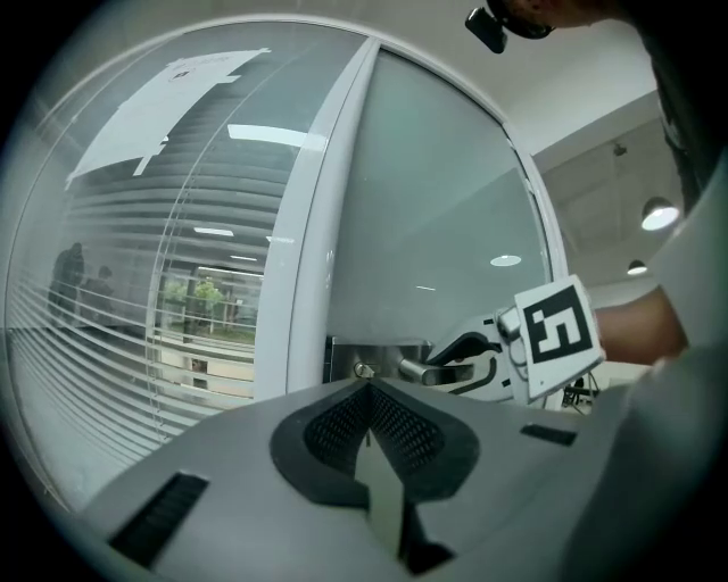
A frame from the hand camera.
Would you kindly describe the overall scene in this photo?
This is a fisheye view of an indoor space with glass panels in pale frames, one of them with horizontal blinds behind it. A gripper-like device with dark textured pads is in the foreground, and a second device bearing a square marker is near a metal door handle. Part of a person is visible on the right, and lamps hang from the ceiling in the background.

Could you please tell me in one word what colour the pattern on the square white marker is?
Black

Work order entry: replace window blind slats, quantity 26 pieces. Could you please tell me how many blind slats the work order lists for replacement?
The work order lists 26 pieces.

How much is the distance from the handle at pixel (428, 370) to pixel (331, 366)? Answer in m.
Approx. 0.119 m.

Between the handle at pixel (428, 370) and pixel (387, 313), which is further from where the shot was taken?
Pixel (387, 313).

Please tell me whether pixel (479, 331) or pixel (394, 157) is farther from the camera.
Pixel (394, 157).

If I'm looking through this camera, how far away is pixel (439, 335)? Answer in m.
Approx. 0.280 m.

